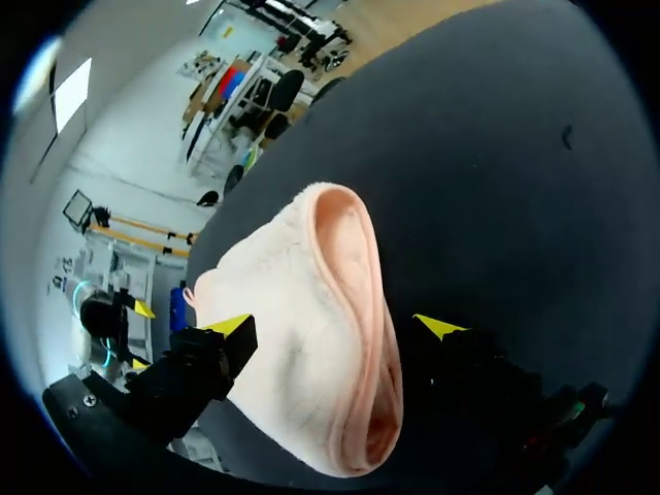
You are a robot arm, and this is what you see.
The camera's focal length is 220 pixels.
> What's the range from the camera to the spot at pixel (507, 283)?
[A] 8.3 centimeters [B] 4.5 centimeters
A
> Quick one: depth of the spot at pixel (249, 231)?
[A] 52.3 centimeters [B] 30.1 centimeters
B
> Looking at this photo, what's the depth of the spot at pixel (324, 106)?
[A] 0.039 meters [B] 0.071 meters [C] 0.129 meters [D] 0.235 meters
D
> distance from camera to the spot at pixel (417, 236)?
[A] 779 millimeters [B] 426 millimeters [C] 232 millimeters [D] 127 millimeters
D
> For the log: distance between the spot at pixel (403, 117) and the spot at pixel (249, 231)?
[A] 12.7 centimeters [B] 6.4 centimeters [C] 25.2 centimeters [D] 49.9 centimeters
C
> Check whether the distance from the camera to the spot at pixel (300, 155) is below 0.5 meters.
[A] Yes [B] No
A
